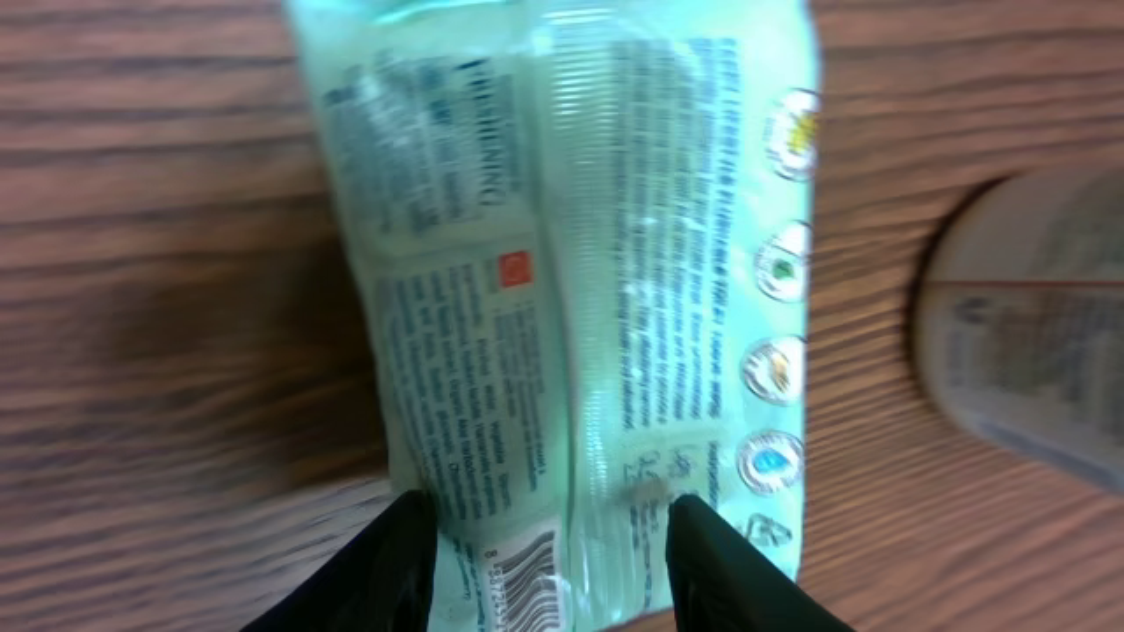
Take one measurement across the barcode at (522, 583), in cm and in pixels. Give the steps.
Actual size ≈ 1.0 cm
Edges: (500, 585), (555, 581)
Size in pixels = √((555 - 500)² + (585 - 581)²) = 55 px
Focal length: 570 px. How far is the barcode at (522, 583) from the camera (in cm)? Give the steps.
Distance from the camera = focal length × actual size / size in pixels = 570 × 1.0 / 55 = 10.4 cm
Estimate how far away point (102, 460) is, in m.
0.094
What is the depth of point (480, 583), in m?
0.100
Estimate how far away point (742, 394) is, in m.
0.109
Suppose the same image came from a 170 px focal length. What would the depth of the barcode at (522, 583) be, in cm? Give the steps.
Distance from the camera = focal length × actual size / size in pixels = 170 × 1.0 / 55 = 3.1 cm
